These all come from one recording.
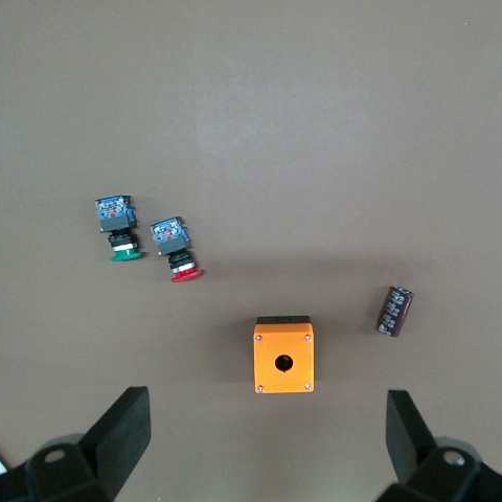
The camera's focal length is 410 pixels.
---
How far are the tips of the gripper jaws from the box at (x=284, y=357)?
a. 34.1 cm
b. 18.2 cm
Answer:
a. 34.1 cm
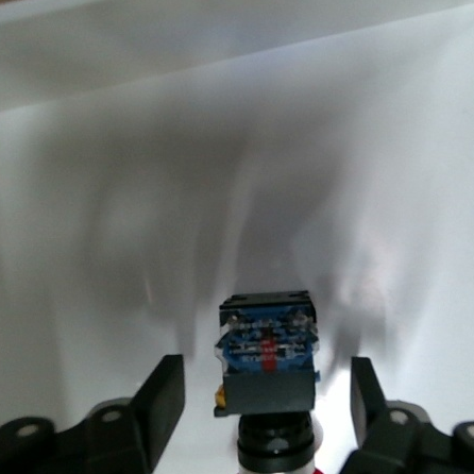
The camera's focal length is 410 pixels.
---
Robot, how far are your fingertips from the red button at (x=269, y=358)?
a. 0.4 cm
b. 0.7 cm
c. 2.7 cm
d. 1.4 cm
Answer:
c. 2.7 cm
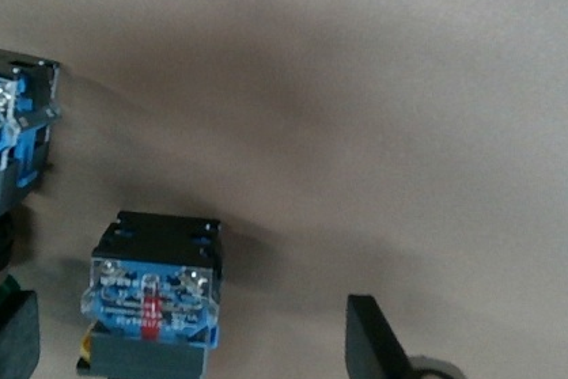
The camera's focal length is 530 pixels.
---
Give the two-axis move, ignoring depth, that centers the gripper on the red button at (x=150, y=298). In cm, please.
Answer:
1.1 cm left, 1.4 cm up.
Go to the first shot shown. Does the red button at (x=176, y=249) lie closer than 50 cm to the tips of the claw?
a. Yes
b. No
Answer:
a. Yes
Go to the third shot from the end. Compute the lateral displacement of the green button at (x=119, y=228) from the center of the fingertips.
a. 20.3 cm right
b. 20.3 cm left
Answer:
b. 20.3 cm left
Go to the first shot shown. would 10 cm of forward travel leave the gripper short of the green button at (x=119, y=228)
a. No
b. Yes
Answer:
b. Yes
